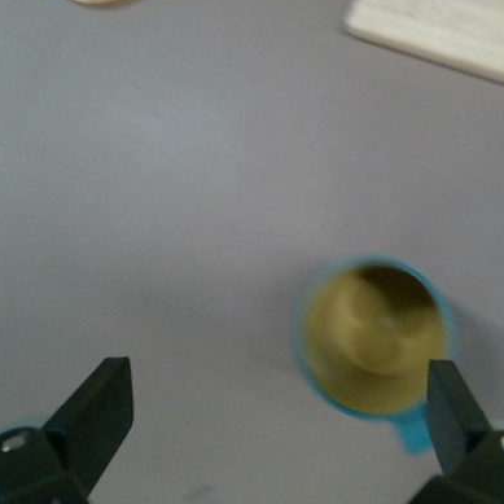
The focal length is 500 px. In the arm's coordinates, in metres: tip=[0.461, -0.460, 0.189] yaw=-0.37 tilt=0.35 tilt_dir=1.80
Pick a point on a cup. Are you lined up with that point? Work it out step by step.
Cup: pixel (372, 321)
Going straight down, the gripper lands at: (354, 341)
Error right in the image ≈ 0.013 m
Error up in the image ≈ 0.013 m
Image right, in the arm's axes = (cos(yaw), sin(yaw)) = (cos(-0.37), sin(-0.37)) = (0.932, -0.362)
Image up, in the arm's axes = (-sin(yaw), cos(yaw)) = (0.362, 0.932)
Move = error right × image right + error up × image up = 0.013 × (0.932, -0.362) + 0.013 × (0.362, 0.932) = (0.017, 0.007) m
New position = tip + move = (0.461, -0.460) + (0.017, 0.007) = (0.478, -0.453) m
Distance to move = √(0.017² + 0.007²) = 0.018 m
Lined up (within 0.02 m)? 0.018 < 0.02, so yes
